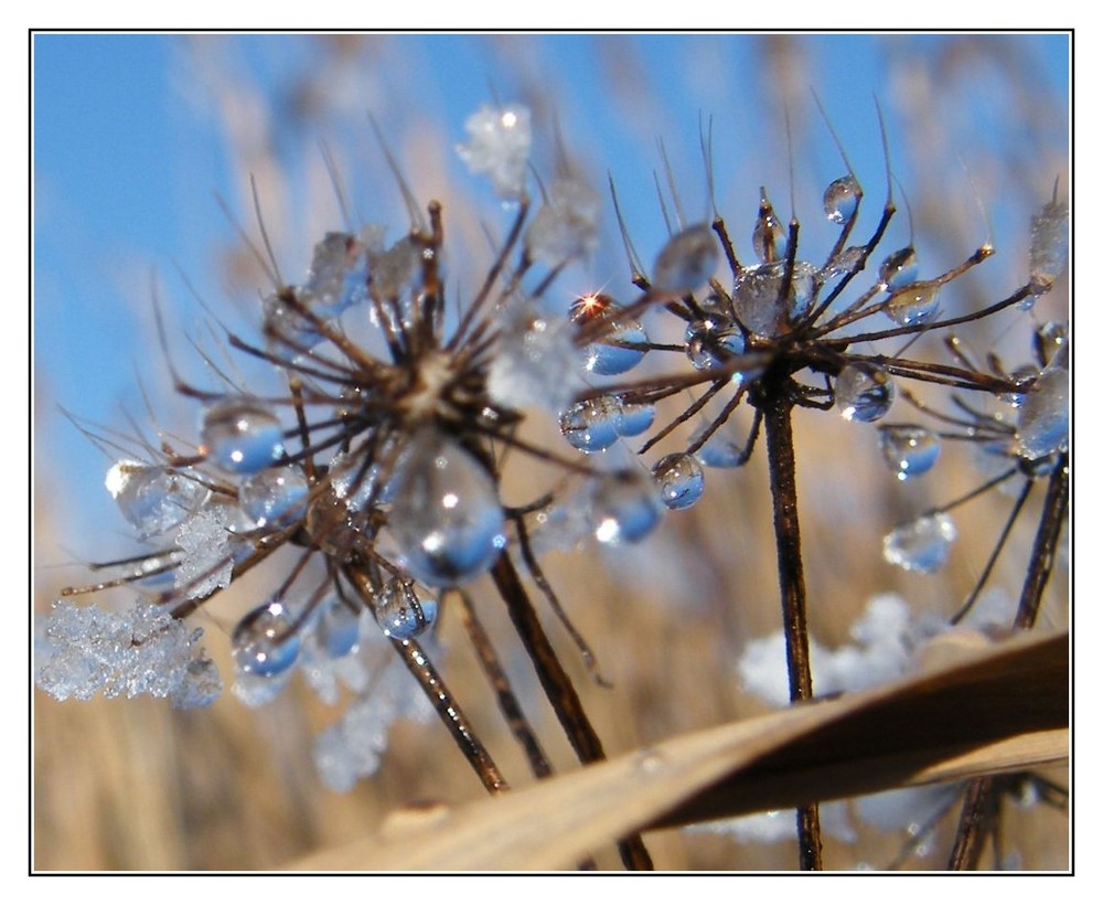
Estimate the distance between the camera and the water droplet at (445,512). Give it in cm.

Approx. 4.8 cm

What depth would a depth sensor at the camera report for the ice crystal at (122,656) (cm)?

Approx. 6.1 cm

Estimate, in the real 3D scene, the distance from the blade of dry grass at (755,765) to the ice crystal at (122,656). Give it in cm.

Approx. 2.4 cm

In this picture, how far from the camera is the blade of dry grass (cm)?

Approx. 5.0 cm

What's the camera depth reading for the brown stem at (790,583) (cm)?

Approx. 6.3 cm

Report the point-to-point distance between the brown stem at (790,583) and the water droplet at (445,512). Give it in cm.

Approx. 1.9 cm

